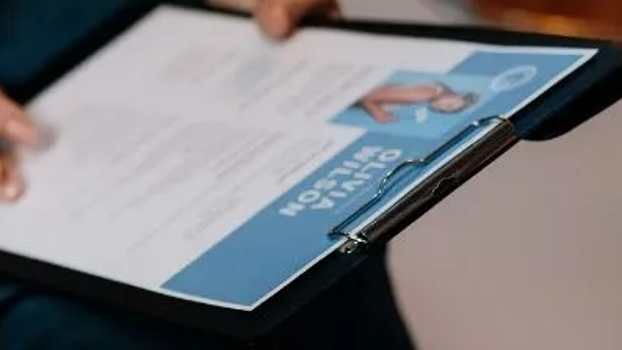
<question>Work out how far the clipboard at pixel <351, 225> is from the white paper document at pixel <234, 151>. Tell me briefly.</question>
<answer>11.8 cm</answer>
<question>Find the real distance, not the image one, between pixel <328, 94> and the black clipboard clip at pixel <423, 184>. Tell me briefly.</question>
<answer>Best guess: 13.7 cm.</answer>
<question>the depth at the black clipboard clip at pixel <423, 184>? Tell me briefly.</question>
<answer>Its depth is about 97.6 cm.</answer>
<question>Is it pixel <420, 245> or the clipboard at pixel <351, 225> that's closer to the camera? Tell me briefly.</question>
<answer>It looks like the clipboard at pixel <351, 225> is nearer.</answer>
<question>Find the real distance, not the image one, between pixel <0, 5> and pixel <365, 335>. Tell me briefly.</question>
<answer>The distance is about 30.3 cm.</answer>
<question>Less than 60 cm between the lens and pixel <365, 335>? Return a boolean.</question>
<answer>false</answer>
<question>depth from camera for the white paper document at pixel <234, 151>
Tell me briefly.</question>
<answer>It's roughly 108.1 cm from the lens.</answer>
